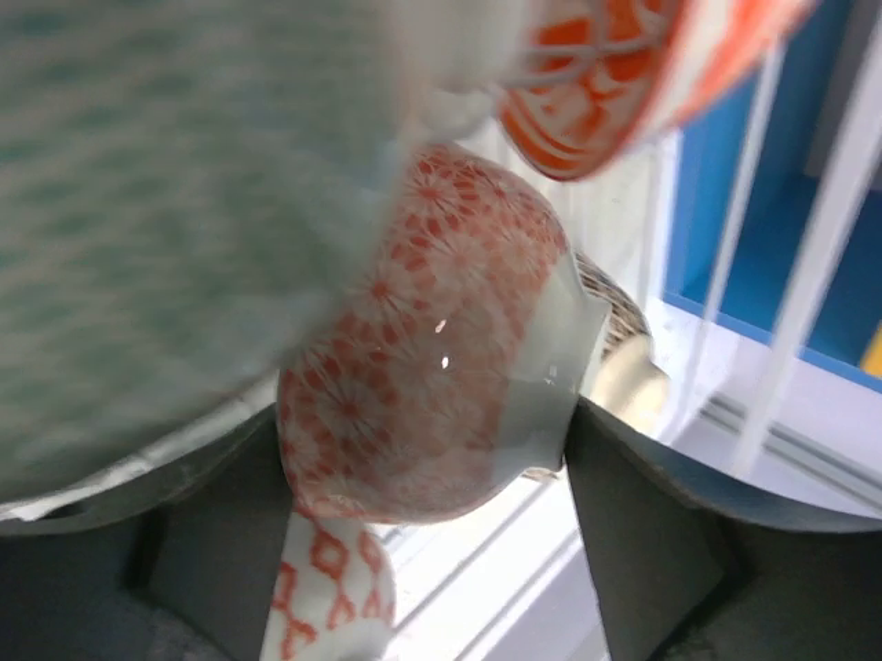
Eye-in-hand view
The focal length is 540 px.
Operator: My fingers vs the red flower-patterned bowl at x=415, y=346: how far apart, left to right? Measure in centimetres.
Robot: left: 0.3 cm
